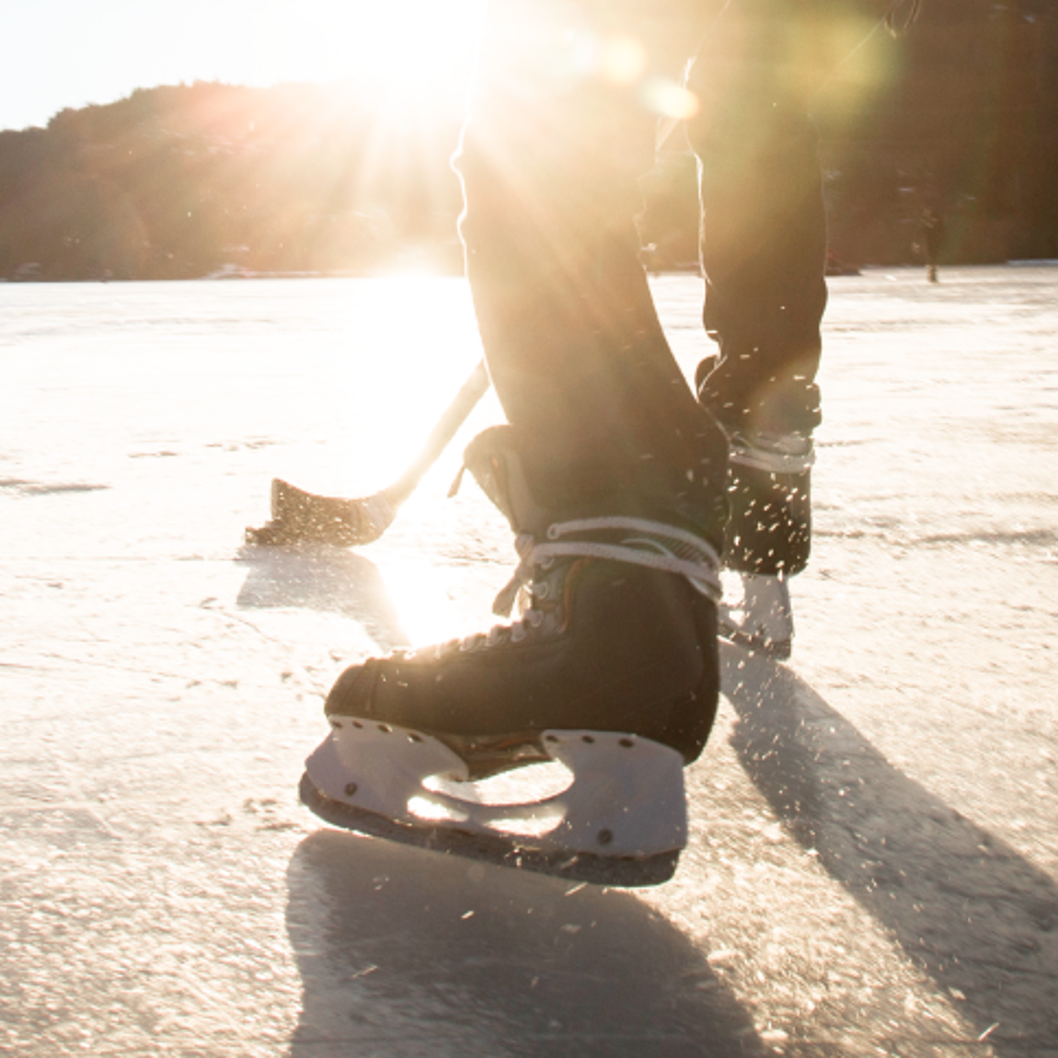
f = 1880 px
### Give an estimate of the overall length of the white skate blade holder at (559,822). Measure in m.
0.3m

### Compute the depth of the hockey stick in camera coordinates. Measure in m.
2.6m

